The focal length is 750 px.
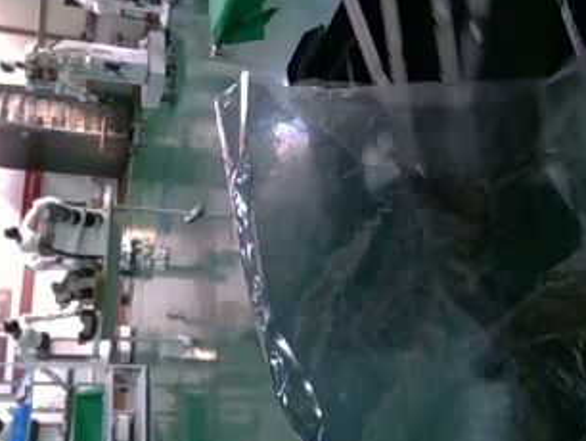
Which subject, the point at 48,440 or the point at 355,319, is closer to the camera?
the point at 355,319

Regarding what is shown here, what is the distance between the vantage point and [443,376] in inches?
7.39

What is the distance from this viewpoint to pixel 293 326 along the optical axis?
7.34 inches

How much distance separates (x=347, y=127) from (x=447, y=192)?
32 mm

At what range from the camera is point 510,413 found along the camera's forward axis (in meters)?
0.19

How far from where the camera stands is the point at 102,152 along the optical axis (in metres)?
7.32

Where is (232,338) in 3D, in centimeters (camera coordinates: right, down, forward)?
(-32.9, 64.3, 413.4)

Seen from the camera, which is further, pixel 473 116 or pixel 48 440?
pixel 48 440

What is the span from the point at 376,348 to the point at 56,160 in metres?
7.62

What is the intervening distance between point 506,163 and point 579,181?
21mm

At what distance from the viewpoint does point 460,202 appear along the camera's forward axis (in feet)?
0.66

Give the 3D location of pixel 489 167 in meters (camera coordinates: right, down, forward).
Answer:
(0.054, -0.014, 0.205)

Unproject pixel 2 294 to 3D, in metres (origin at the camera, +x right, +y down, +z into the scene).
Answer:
(-2.784, 0.707, 7.224)

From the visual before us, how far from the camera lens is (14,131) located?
7.10m

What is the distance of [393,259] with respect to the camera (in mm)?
195

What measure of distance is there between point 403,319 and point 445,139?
0.168ft

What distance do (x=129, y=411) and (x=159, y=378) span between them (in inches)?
26.34

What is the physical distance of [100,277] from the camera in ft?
19.13

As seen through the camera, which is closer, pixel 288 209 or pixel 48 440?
pixel 288 209

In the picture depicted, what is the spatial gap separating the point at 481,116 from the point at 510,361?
0.219 ft

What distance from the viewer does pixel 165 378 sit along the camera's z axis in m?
5.47
